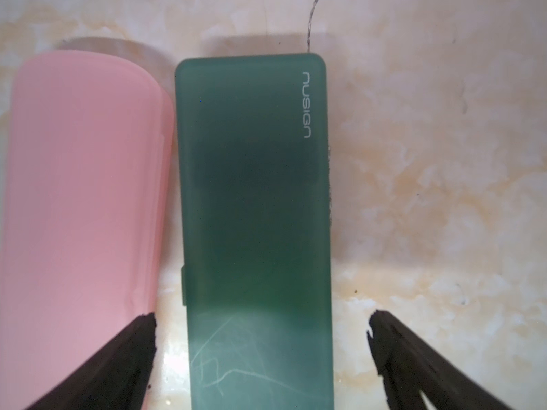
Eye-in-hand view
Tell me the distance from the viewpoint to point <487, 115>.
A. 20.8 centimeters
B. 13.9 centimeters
B.
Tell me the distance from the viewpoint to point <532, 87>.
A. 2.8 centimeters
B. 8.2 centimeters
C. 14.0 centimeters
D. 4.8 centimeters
C.
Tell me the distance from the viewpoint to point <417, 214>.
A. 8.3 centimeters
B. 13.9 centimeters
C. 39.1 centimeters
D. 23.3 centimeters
B.
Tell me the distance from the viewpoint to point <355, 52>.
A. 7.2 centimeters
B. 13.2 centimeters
B.
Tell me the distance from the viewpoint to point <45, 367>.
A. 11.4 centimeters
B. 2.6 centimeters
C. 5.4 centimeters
A.
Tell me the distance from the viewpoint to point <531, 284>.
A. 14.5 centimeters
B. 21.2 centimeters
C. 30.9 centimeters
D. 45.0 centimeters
A.
